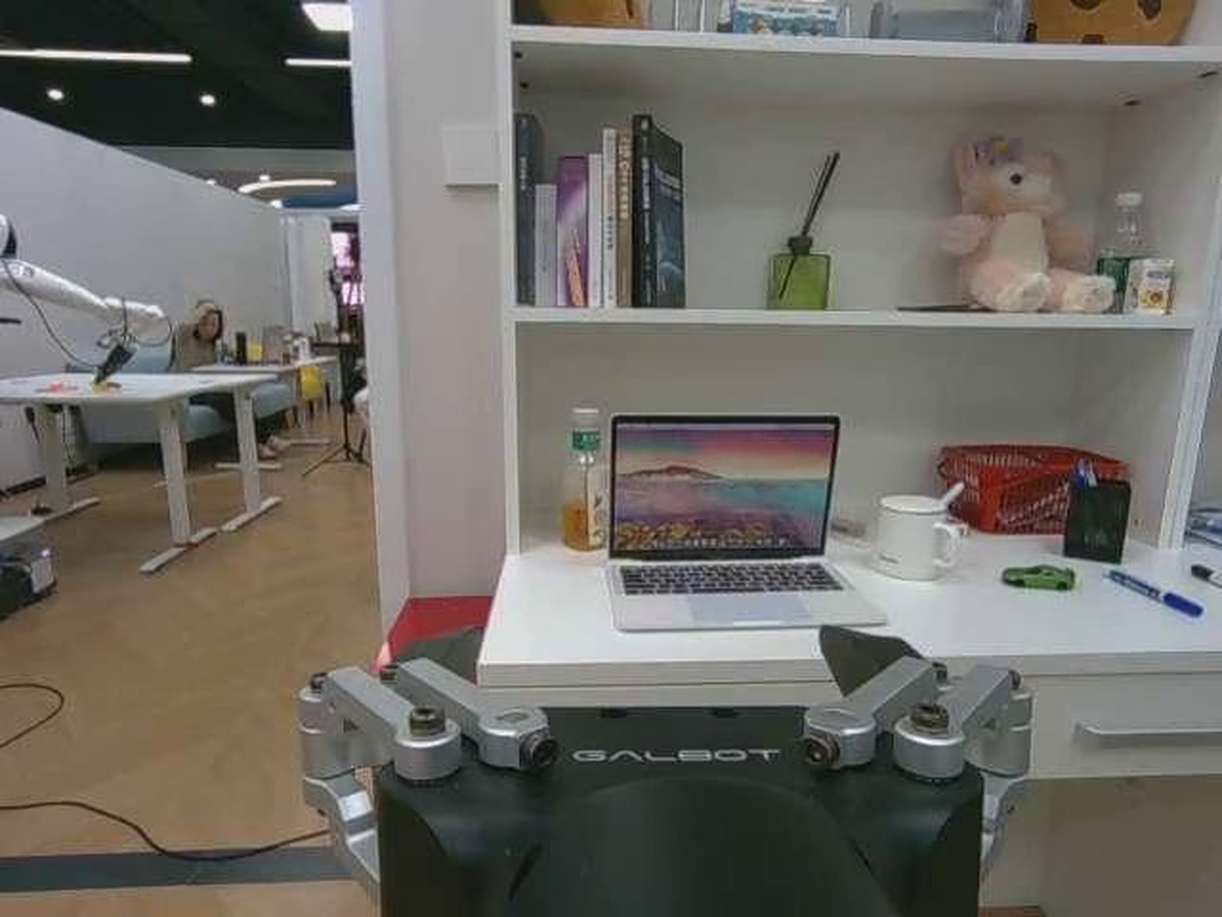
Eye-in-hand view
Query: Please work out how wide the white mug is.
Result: 0.100 metres wide.
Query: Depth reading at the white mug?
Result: The depth is 0.970 metres.
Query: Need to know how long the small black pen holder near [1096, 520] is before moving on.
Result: Roughly 0.112 metres.
